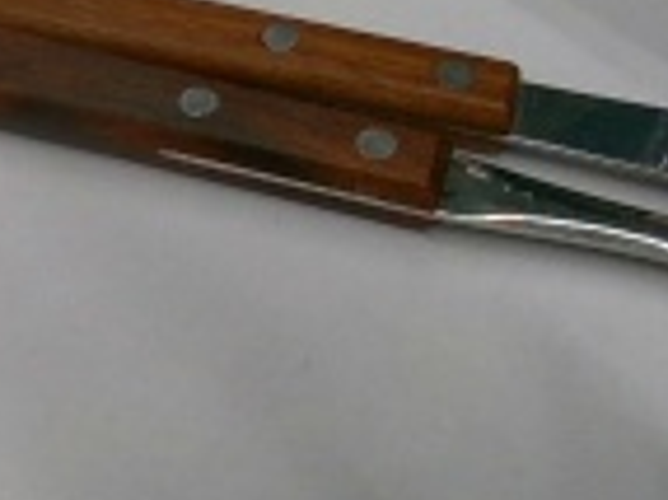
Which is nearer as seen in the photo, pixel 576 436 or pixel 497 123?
pixel 576 436

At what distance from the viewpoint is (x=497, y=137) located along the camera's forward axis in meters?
0.159

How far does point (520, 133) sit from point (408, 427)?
0.169 ft

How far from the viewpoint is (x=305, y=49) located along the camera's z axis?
6.27 inches

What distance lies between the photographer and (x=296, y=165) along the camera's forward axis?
0.488 feet

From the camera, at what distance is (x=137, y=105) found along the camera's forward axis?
15.0 cm

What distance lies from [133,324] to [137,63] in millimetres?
43

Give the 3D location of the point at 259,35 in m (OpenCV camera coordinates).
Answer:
(-0.012, -0.033, 0.160)

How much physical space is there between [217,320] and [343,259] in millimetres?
21

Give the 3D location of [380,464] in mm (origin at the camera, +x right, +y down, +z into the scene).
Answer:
(5, 27, 130)

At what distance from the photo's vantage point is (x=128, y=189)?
0.151 meters

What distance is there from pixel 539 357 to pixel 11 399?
0.070 metres

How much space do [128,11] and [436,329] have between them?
0.226 ft

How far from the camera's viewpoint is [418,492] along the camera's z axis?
0.129m

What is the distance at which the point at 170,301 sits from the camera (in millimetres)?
140

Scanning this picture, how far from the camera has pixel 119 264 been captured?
5.61 inches

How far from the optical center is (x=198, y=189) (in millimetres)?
153

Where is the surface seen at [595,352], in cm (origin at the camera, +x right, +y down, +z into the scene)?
(3.3, 1.4, 14.5)

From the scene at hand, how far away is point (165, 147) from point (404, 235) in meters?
0.037
